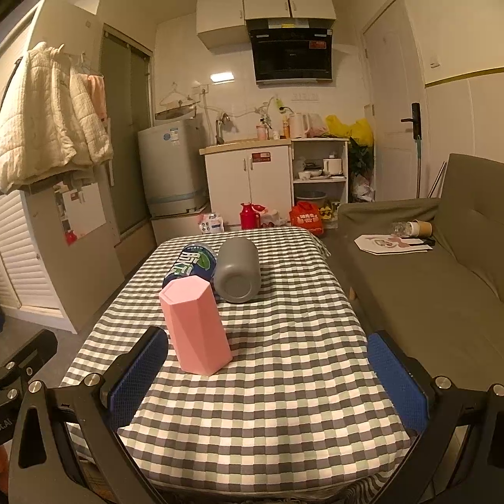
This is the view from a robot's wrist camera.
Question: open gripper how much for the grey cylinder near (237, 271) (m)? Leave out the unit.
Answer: 0.064

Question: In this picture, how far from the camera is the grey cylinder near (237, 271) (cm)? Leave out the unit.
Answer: 33.0

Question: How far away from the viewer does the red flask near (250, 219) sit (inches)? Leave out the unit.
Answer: 66.3

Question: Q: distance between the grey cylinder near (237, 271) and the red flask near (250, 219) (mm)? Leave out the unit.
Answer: 1390

